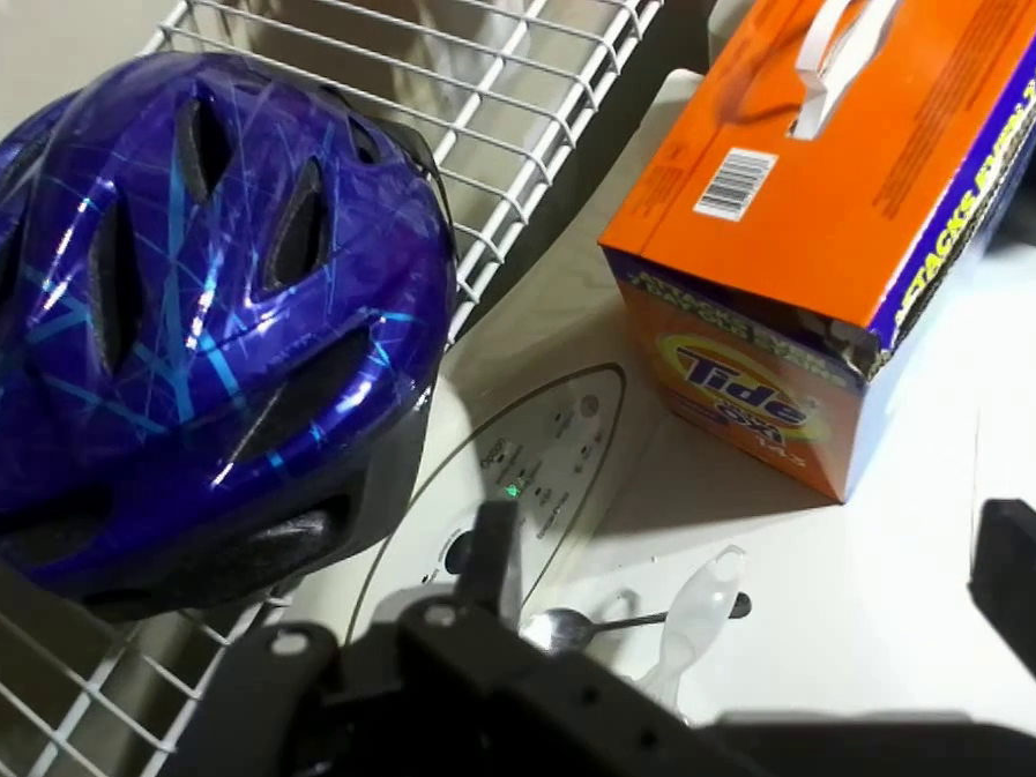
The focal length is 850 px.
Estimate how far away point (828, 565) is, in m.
0.627
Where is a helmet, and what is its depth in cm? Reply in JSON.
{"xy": [181, 335], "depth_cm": 27.7}
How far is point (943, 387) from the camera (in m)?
0.650
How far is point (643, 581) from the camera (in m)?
0.658
